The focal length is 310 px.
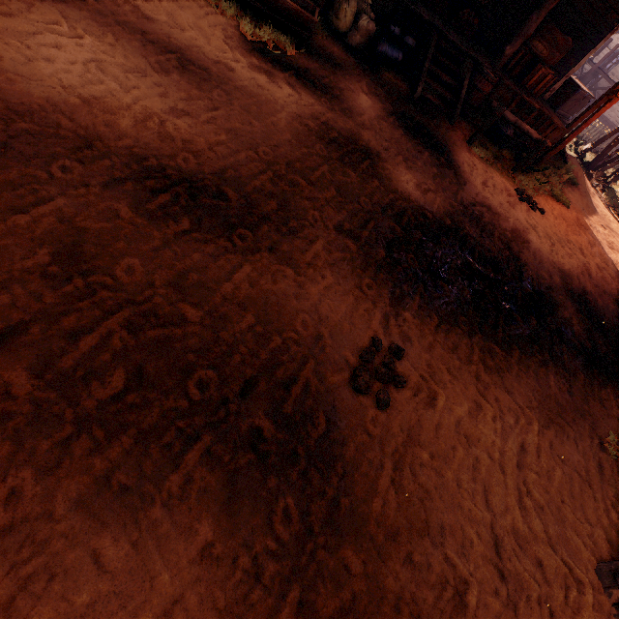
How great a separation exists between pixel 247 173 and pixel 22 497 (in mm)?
3066

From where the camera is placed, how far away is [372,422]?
2539 mm

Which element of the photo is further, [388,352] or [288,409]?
[388,352]

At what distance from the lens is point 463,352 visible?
352cm

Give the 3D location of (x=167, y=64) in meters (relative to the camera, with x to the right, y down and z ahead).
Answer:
(-1.65, -2.85, 3.60)

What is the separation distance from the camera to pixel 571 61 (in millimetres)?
9219

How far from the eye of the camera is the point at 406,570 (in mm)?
2109

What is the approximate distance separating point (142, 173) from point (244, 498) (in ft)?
8.82

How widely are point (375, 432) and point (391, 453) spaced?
200mm

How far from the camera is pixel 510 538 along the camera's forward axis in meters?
2.60

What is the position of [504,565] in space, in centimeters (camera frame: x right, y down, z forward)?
(155, 203, 246)

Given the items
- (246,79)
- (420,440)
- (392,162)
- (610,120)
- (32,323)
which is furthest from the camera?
(610,120)

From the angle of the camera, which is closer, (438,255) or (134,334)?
(134,334)

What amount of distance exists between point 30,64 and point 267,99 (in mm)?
2522

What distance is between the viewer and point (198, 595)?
62.6 inches

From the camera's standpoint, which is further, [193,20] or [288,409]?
[193,20]

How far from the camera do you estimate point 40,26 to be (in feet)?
9.71

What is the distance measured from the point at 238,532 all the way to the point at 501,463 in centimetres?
256

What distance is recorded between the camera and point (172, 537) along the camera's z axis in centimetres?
165

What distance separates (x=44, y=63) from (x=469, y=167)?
7.02m

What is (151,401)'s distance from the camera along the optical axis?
6.23 ft

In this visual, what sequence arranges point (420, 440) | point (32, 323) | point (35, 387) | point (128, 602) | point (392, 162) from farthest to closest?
point (392, 162), point (420, 440), point (32, 323), point (35, 387), point (128, 602)

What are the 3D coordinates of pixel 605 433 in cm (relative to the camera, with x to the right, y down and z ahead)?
(388, 163, 405)
